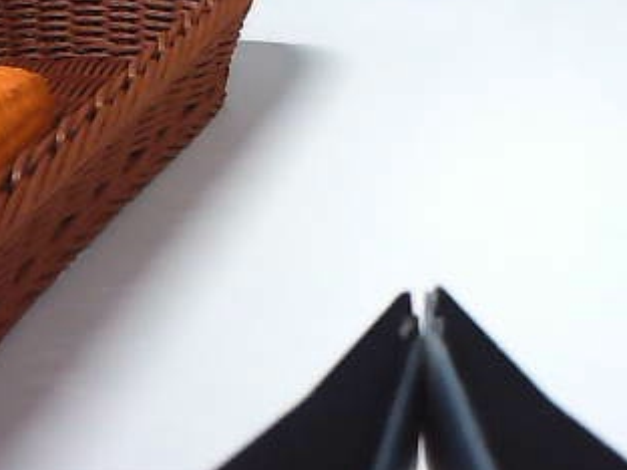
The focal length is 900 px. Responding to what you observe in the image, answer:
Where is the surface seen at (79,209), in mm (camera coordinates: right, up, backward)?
(-81, 9, -330)

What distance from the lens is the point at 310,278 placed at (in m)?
0.321

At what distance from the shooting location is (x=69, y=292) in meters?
0.334

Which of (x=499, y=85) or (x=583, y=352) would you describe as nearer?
(x=583, y=352)

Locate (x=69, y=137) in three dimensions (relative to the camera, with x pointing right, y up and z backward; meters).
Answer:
(-0.075, 0.031, -0.291)

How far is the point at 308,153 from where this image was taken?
38.8cm

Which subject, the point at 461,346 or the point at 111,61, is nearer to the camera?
the point at 461,346

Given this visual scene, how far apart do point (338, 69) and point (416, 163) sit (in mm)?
101

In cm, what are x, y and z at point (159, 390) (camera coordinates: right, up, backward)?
(-4.6, -4.7, -29.0)

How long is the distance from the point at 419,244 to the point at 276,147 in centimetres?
9.6

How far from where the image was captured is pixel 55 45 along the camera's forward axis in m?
0.460

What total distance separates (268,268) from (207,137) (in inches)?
4.06

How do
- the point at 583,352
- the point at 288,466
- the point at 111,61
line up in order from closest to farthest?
the point at 288,466 < the point at 583,352 < the point at 111,61

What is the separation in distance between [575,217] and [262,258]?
115 millimetres

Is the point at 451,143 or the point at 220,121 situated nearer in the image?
the point at 451,143

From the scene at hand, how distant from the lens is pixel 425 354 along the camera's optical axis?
112 mm

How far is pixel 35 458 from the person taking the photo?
27.6 cm

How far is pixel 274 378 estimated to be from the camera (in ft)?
0.938

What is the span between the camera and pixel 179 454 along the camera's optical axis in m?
0.268

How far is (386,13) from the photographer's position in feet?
1.634

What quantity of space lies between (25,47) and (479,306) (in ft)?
0.938

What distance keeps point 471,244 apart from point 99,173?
0.134m

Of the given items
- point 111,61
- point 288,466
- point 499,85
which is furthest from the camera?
point 111,61
